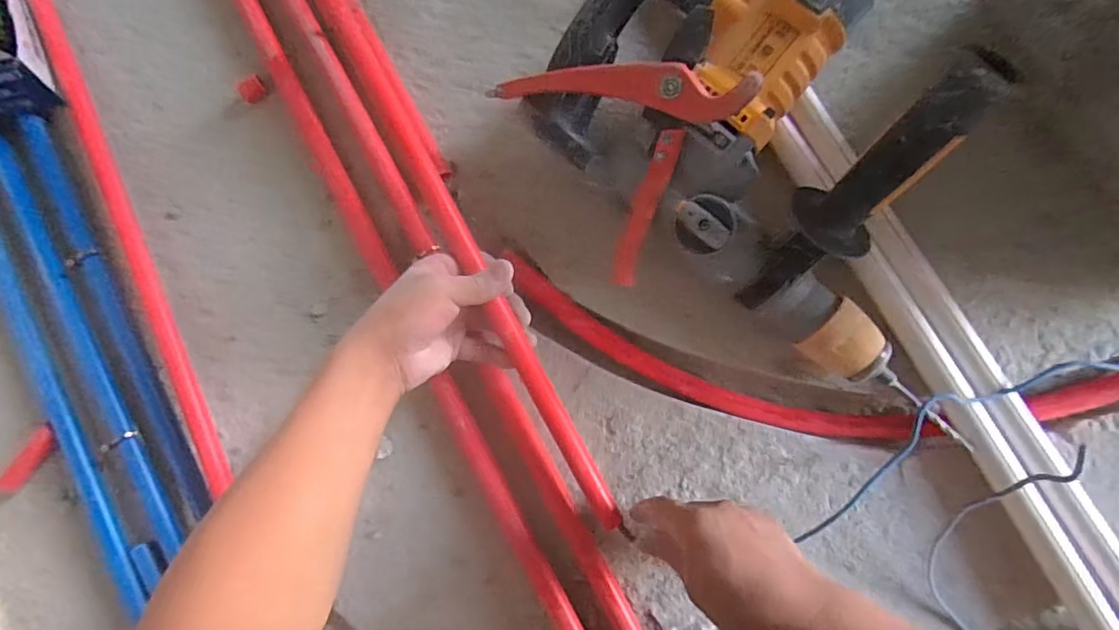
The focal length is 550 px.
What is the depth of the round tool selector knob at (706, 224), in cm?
42.3
